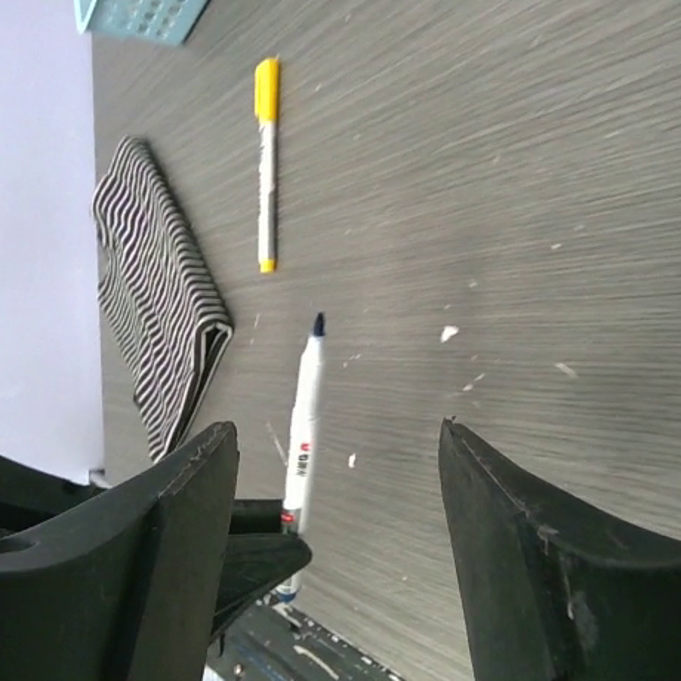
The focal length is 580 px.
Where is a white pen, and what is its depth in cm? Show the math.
Pixel: (268, 70)
Edges: (267, 59), (267, 273)
Span in the image = 273 - 59 = 214 px
Real span ≈ 14.1 cm
Depth = focal length × real span / span in the image = 580 × 14.1 / 214 = 38.2 cm
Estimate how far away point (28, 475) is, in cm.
18.7
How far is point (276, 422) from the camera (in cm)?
41.3
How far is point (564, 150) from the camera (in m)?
0.231
